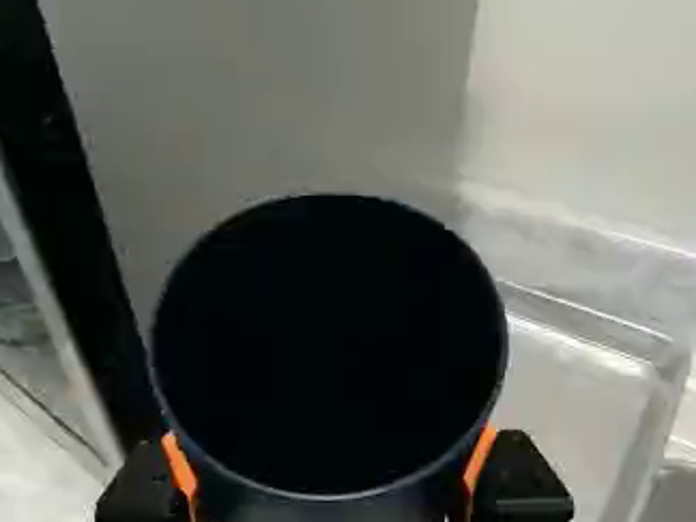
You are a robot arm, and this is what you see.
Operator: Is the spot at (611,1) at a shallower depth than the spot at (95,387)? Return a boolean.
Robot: False
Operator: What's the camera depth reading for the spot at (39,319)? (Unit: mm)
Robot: ~218 mm.
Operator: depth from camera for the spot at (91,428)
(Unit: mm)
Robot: ~248 mm.
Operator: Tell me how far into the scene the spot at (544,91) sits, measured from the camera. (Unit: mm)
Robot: ~479 mm.
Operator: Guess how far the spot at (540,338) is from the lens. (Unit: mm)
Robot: ~482 mm.
